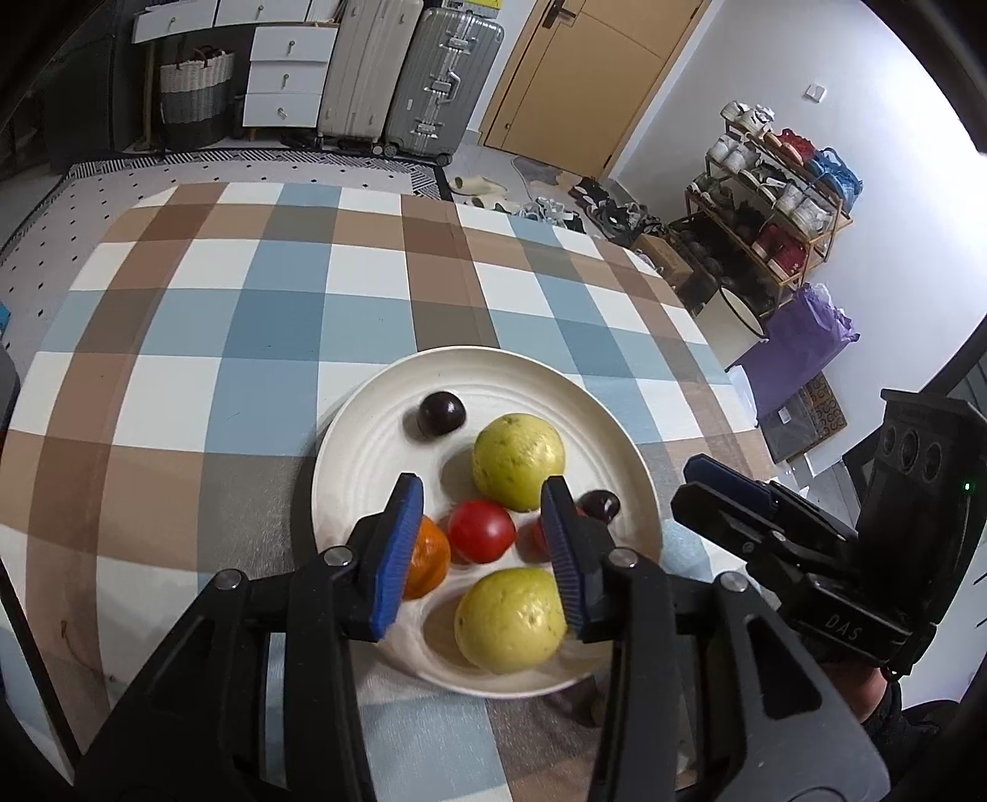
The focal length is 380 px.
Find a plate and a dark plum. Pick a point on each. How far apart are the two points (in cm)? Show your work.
Plate: pixel (371, 441), depth: about 19.1 cm
Dark plum: pixel (440, 413), depth: about 20.2 cm
Gap in the image plane: about 3.8 cm
Depth gap = 20.2 - 19.1 = 1.1 cm
Distance = sqrt(gap in the image plane^2 + depth gap^2) = sqrt(3.8^2 + 1.1^2) = 4.0 cm
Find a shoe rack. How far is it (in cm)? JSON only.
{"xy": [762, 148], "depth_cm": 101.2}
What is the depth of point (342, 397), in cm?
21.2
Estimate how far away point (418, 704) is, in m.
0.127
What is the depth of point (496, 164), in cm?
175.6
